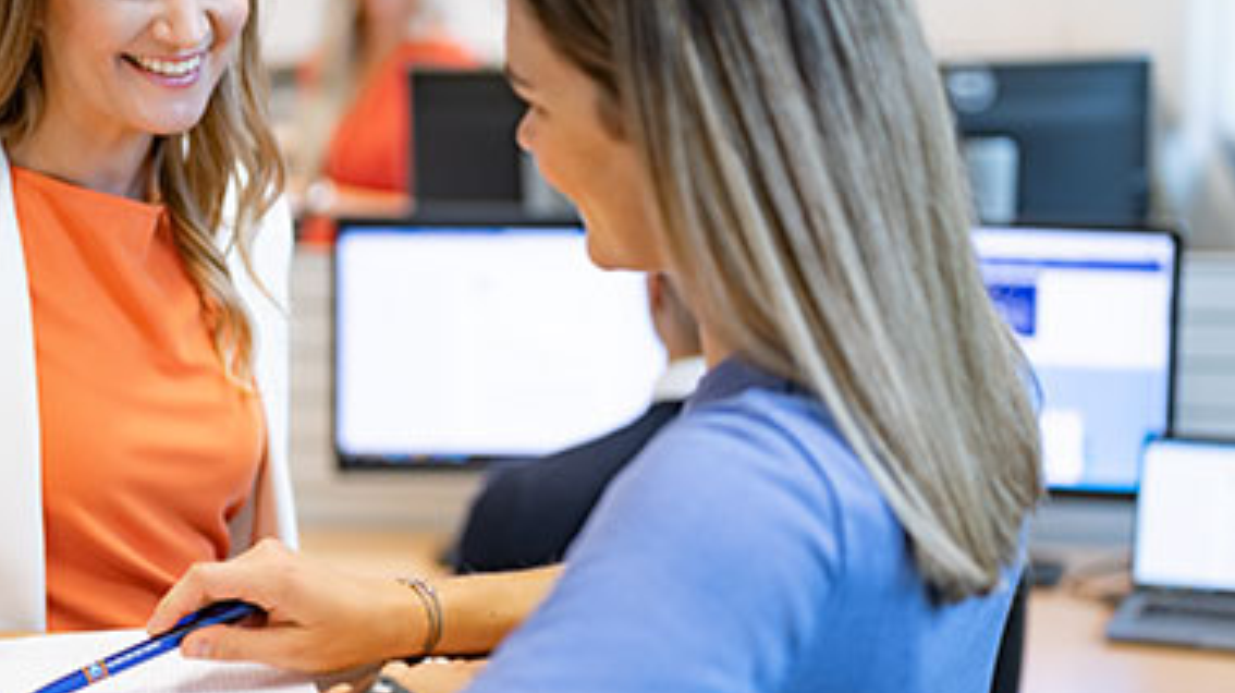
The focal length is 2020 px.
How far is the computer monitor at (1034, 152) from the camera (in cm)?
338.1
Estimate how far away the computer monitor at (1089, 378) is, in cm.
253.7
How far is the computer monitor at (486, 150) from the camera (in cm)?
333.8
